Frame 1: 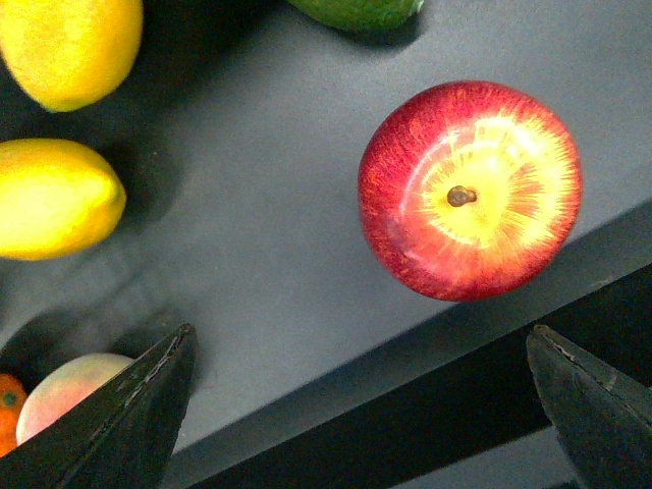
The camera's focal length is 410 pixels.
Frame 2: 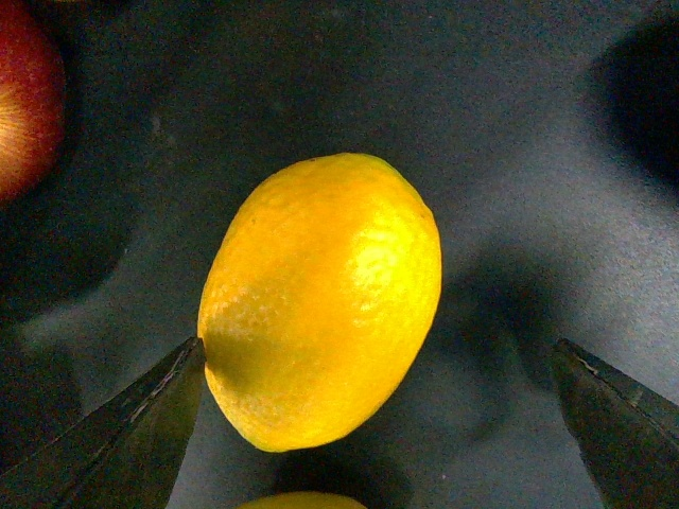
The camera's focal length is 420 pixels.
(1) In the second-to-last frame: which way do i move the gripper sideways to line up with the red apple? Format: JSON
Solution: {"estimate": "right"}
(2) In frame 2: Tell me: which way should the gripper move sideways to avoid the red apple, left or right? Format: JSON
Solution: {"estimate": "right"}
